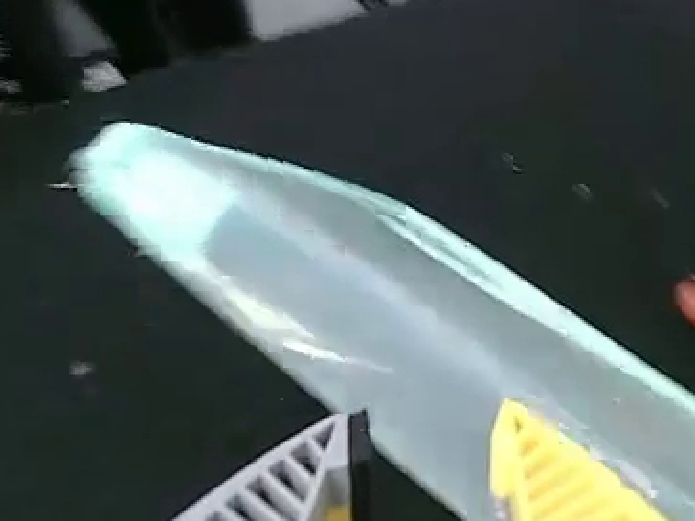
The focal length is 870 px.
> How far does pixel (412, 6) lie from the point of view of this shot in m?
0.470
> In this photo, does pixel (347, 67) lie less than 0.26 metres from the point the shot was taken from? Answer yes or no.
no
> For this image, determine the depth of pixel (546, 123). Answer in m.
0.374
